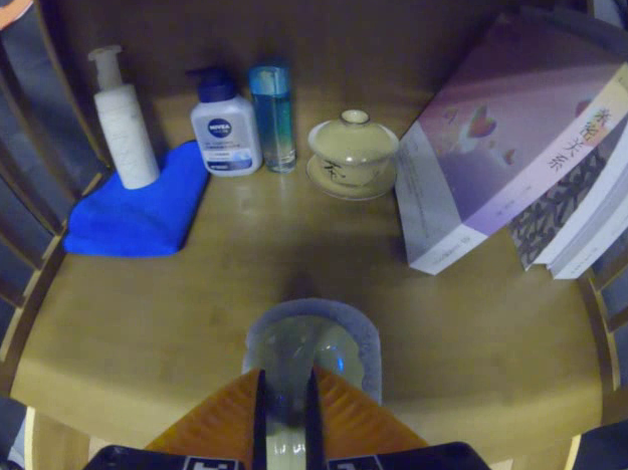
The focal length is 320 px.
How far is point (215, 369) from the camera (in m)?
0.206
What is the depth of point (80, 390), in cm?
18.8
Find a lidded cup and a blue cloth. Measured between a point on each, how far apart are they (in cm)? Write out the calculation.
Lidded cup: pixel (354, 153), depth ≈ 26.2 cm
Blue cloth: pixel (135, 212), depth ≈ 28.0 cm
Difference across the image ≈ 20.8 cm
Depth difference = 28.0 - 26.2 = 1.8 cm
Straight-line distance = √(difference across the image² + depth difference²) = √(20.8² + 1.8²) = 20.9 cm
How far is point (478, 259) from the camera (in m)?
0.254
